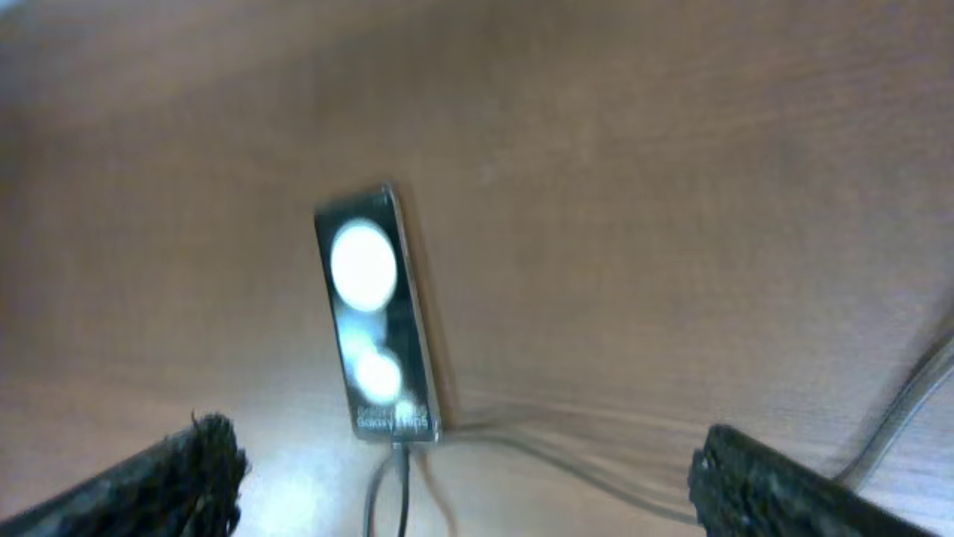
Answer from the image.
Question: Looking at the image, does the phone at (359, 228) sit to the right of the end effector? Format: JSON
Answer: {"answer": false}

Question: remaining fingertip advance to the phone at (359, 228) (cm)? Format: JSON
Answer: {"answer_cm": 23.9}

